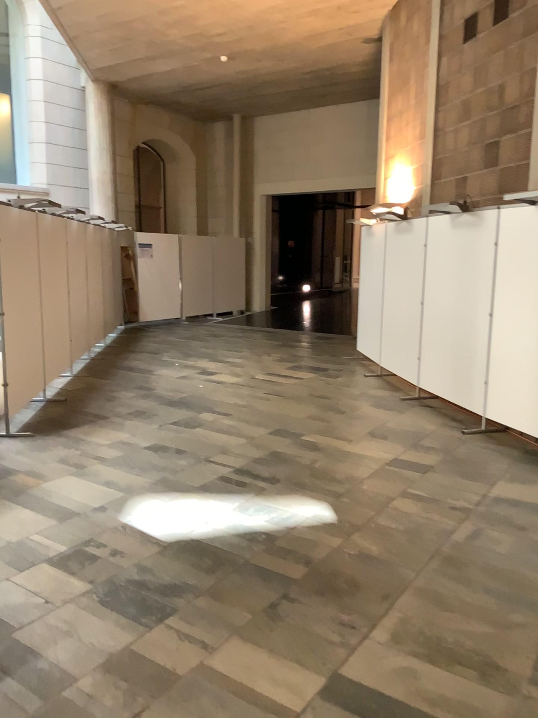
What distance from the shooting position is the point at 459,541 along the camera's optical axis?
330cm

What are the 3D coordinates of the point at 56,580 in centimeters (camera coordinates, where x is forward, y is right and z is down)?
(286, -102, 110)

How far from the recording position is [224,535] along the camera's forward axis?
3.36 m

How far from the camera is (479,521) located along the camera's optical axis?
354 centimetres

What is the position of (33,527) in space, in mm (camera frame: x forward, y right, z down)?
(3406, -1338, 1005)

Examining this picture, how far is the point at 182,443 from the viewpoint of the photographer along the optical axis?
4824 mm

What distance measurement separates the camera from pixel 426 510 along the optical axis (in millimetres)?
3674

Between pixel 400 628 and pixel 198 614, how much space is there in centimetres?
87

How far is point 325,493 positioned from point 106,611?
5.60 feet

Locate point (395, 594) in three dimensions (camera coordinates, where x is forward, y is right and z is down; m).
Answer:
(2.78, 0.59, 1.13)

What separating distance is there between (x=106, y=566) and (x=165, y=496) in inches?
34.6

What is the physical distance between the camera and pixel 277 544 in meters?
3.27

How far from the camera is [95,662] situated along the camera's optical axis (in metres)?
2.30

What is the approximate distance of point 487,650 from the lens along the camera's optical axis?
2.40 m

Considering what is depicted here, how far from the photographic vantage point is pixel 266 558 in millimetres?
3117

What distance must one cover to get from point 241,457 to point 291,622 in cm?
206
